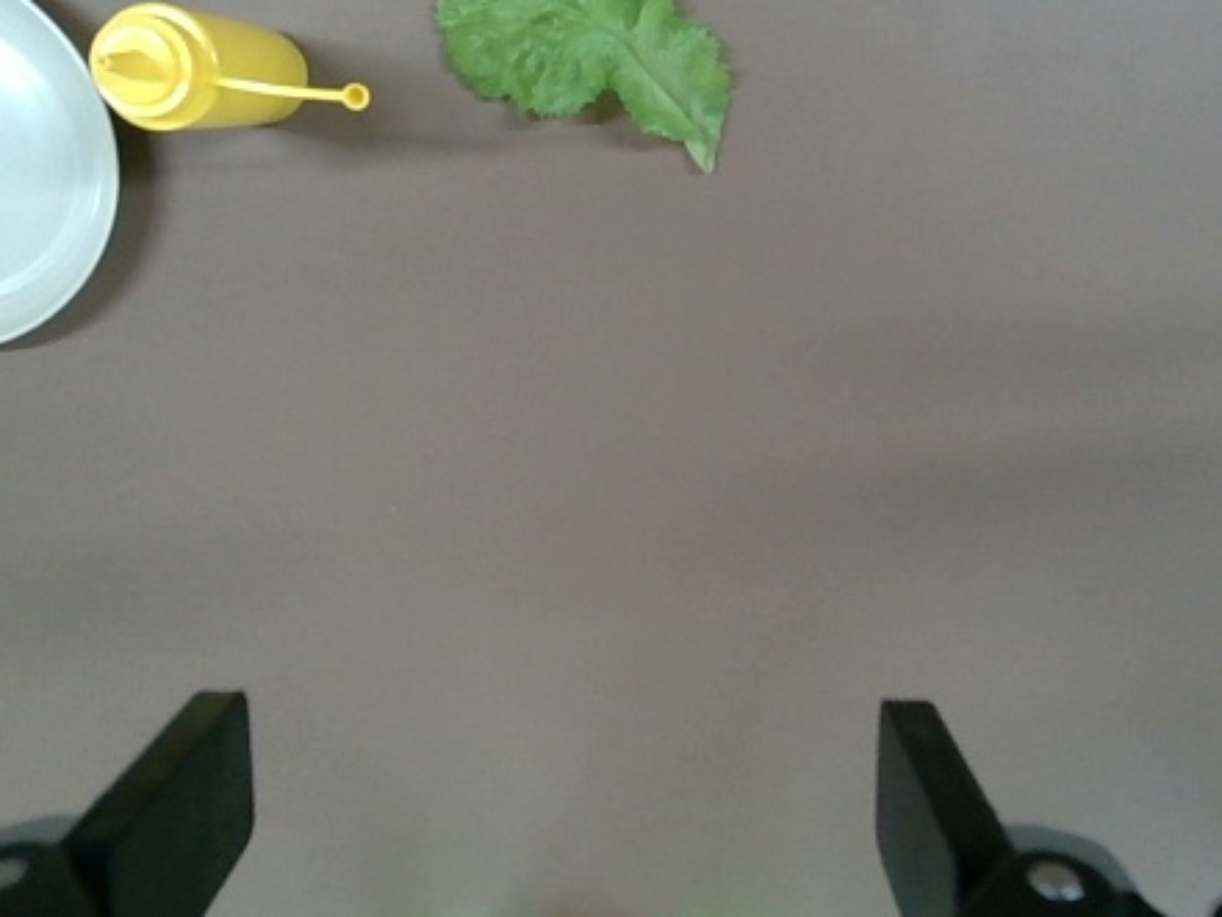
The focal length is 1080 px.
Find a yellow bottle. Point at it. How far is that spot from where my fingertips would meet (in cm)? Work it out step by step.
Where the fingertips would meet: at (573, 724), depth ≈ 16.4 cm
Yellow bottle: at (173, 67), depth ≈ 39.7 cm
Forward = object depth - fingertip depth = 39.7 - 16.4 = 23.3 cm
Right of the fingertips ≈ -16.4 cm
Down from the fingertips ≈ -15.9 cm
Distance = √(forward² + right² + down²) = √(23.3² + (-16.4)² + (-15.9)²) = 32.6 cm
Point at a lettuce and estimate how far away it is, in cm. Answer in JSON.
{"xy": [561, 18], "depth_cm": 53.1}
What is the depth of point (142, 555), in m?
0.598
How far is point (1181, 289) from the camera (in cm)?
58.9
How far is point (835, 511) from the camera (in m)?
0.609
